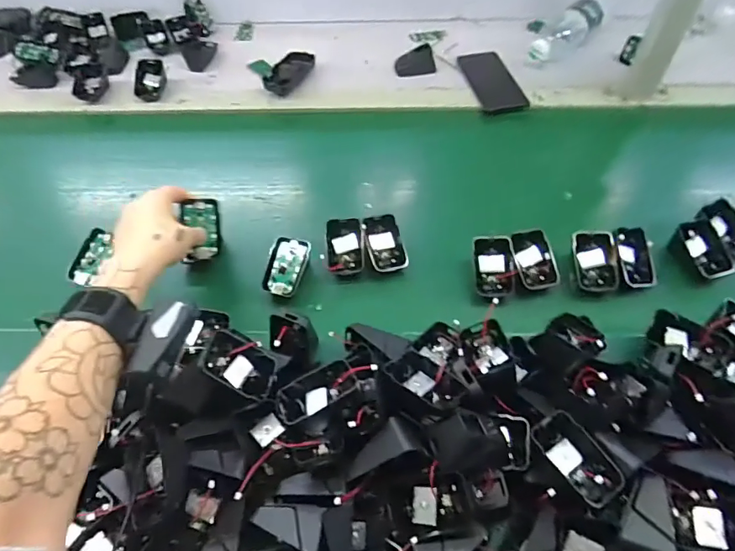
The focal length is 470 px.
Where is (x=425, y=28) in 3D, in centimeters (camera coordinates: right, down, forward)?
(11.1, -47.2, 89.5)

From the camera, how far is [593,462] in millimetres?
380

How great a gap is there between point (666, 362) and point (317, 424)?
0.312 metres

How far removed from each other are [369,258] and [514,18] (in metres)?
0.696

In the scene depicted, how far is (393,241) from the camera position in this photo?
0.567m

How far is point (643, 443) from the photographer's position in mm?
402

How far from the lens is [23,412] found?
274mm

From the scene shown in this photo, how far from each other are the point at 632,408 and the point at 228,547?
0.346m

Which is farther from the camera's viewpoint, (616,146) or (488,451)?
(616,146)

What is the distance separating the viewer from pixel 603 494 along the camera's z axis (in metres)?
0.366

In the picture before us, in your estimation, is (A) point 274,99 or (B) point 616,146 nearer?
(B) point 616,146

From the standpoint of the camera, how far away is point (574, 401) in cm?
41.4

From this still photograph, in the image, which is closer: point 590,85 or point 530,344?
point 530,344

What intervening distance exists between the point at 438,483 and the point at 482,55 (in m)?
0.714

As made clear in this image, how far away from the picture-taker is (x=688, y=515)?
393 mm

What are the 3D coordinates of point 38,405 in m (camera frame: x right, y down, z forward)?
(-0.196, 0.077, 0.279)

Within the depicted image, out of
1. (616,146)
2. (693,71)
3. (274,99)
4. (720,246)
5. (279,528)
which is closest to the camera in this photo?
(279,528)

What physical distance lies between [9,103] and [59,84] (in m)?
0.085

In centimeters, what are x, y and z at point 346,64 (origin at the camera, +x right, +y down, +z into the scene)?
(-3.7, -37.4, 83.0)

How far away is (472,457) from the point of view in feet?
1.286

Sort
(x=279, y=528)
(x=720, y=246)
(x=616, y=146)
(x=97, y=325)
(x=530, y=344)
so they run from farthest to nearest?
1. (x=616, y=146)
2. (x=720, y=246)
3. (x=530, y=344)
4. (x=279, y=528)
5. (x=97, y=325)

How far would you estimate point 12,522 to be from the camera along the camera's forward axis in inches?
9.53

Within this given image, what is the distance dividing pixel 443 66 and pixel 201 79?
16.94 inches
